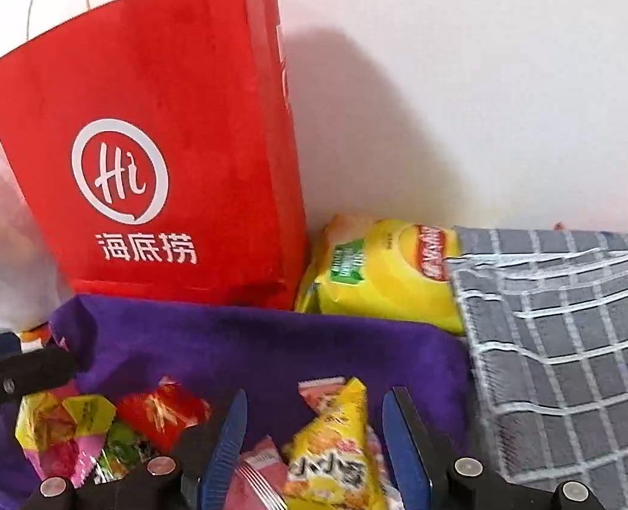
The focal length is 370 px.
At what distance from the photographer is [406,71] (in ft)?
0.933

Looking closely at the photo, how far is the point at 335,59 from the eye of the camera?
0.284 m

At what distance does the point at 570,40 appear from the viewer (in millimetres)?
235

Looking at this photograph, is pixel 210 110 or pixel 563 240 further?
pixel 563 240

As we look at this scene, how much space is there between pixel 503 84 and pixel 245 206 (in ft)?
0.810

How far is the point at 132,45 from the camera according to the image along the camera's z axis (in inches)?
6.62

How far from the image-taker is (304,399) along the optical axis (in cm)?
24.0

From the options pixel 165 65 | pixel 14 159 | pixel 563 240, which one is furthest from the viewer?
pixel 563 240

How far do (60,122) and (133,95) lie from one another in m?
0.069

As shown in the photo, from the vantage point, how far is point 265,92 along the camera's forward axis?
19.8 cm

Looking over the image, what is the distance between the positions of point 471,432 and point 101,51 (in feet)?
1.074

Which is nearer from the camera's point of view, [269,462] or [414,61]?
[269,462]

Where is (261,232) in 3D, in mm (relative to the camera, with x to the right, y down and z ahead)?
(-34, -15, 243)

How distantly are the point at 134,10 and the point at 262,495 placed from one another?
0.268 metres

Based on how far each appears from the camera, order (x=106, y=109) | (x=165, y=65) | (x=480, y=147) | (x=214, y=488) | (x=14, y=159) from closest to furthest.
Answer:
(x=214, y=488)
(x=165, y=65)
(x=106, y=109)
(x=14, y=159)
(x=480, y=147)

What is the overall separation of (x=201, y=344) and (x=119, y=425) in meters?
0.110

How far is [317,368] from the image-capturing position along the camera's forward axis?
0.873 feet

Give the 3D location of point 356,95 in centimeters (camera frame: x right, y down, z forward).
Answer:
(3.6, -13.9, 30.2)

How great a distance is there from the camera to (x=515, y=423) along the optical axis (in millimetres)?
172

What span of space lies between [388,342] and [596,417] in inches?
6.74

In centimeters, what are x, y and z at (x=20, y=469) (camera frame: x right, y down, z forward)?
(-22.6, 15.3, 18.1)

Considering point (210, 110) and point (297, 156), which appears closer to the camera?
point (210, 110)

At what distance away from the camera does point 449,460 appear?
2.88 inches
